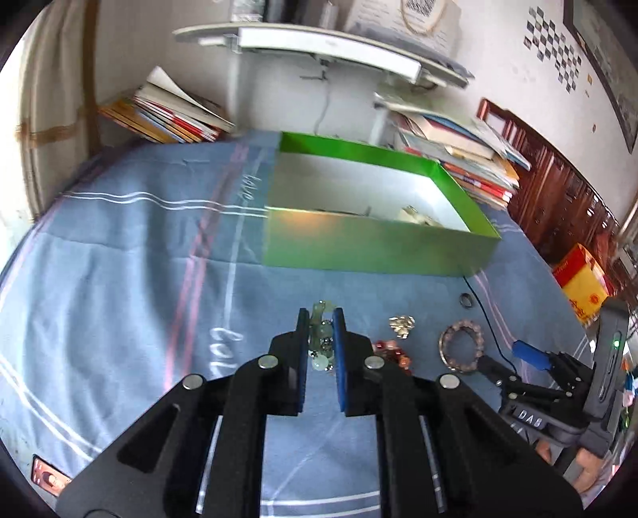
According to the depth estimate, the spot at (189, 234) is 9.8in from the camera.
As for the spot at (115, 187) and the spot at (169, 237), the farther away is the spot at (115, 187).
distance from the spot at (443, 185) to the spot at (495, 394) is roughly 12.6in
